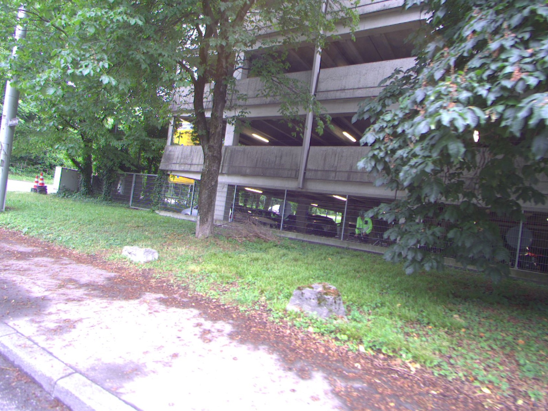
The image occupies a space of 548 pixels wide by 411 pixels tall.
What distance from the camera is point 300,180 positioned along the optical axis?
12.6m

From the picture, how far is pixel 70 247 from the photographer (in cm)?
720

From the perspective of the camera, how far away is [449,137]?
2802 millimetres

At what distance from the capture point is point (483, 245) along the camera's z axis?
4.33 meters

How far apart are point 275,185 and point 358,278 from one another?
24.9 ft

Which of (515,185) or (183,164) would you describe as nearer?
(515,185)

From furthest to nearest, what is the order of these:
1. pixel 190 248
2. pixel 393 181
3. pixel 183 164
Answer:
pixel 183 164
pixel 190 248
pixel 393 181

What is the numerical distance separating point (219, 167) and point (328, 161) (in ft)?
15.2

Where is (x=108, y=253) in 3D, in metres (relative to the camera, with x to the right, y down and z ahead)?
(-3.37, 0.96, 6.96)

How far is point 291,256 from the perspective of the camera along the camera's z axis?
7.70m

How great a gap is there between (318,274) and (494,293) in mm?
3319

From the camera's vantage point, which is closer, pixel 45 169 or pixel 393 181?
pixel 393 181

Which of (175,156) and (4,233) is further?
(175,156)

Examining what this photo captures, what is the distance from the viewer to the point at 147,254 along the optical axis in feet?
21.1

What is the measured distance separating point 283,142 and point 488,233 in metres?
16.1

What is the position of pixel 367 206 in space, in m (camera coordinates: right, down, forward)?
(5.18, 0.07, 18.62)

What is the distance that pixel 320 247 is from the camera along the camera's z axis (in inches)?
427

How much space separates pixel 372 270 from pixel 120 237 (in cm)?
613

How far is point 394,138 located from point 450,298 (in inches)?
119

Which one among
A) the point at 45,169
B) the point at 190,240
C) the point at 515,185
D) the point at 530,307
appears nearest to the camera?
the point at 515,185

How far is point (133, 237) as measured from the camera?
28.5 ft

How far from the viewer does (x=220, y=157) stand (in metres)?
9.09

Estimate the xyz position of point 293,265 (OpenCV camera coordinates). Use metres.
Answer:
(0.39, 1.18, 6.81)
